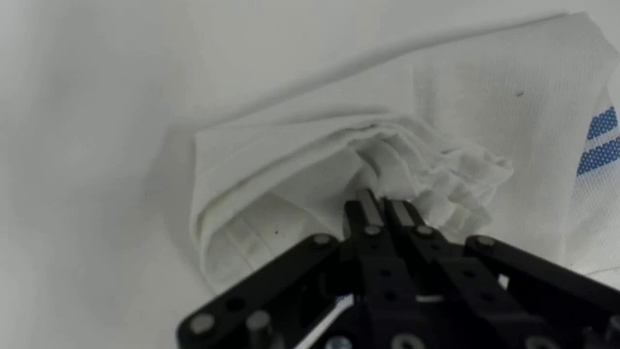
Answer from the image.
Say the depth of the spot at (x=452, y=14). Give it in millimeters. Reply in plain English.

The spot at (x=452, y=14) has a depth from the camera of 166 millimeters.

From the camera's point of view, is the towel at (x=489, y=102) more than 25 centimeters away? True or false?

false

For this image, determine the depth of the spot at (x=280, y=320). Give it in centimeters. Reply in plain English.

The camera sees the spot at (x=280, y=320) at a depth of 9.5 centimeters.

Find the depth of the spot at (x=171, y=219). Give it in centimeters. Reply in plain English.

The distance from the camera to the spot at (x=171, y=219) is 17.6 centimeters.

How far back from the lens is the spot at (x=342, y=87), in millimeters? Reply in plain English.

The z-distance from the camera to the spot at (x=342, y=87) is 168 millimeters.

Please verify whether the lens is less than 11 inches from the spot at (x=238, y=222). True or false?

true

